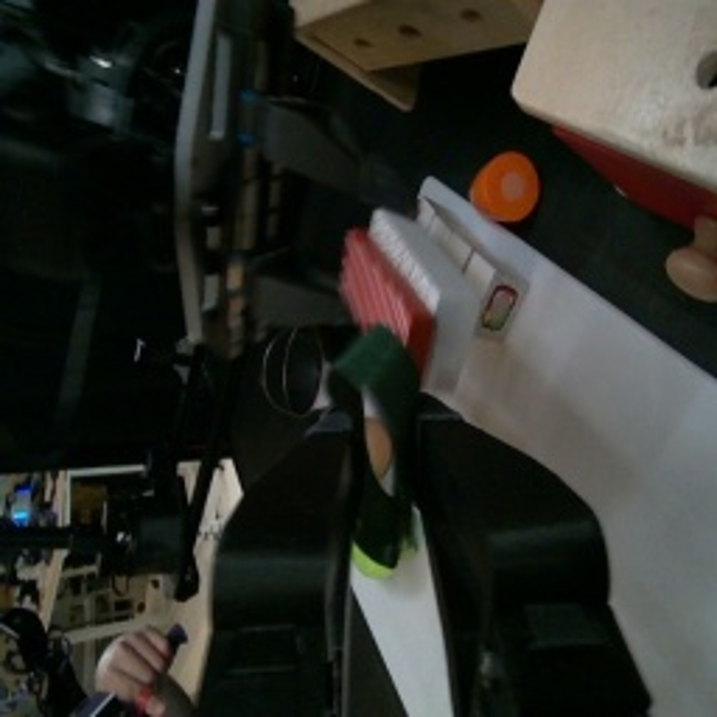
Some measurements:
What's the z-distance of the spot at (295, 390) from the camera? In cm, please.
roughly 54.0 cm
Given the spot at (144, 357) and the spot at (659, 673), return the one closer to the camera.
the spot at (659, 673)
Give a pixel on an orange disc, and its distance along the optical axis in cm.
(505, 189), 29.6 cm
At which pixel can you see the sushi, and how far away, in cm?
I can't see the sushi here.
